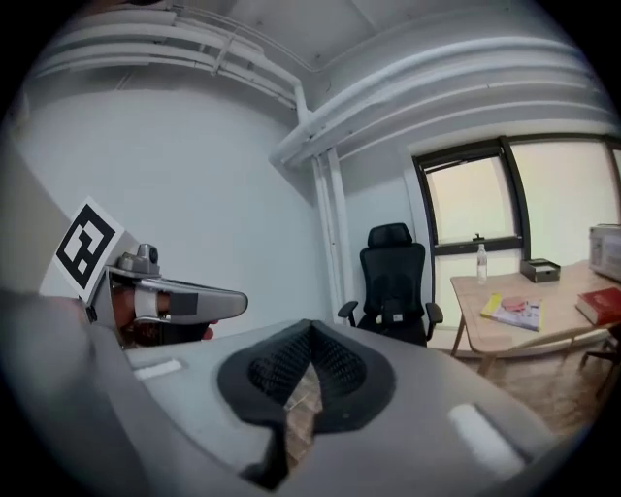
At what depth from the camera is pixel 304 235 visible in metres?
1.59

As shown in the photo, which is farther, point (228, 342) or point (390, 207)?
point (390, 207)

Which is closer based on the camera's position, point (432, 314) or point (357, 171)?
point (432, 314)

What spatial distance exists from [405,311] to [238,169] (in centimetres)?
177.3

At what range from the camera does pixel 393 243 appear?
110.8cm

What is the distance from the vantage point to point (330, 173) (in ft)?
4.31

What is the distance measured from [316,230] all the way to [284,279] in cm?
70.3

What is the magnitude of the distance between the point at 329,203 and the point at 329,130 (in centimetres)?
63.8

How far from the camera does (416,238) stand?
1014 millimetres

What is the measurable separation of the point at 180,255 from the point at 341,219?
1.24 metres

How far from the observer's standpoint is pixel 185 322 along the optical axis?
0.310ft

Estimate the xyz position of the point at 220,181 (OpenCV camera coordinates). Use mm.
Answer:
(-728, -540, 996)

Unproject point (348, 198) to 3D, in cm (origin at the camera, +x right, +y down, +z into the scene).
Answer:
(36.2, -50.5, 140.1)

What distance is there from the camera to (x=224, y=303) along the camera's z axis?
0.12 m

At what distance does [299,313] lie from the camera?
4.809ft

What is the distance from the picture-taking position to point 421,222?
0.98 m

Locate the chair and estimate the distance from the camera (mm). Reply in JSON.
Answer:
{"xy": [392, 282], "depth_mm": 1066}
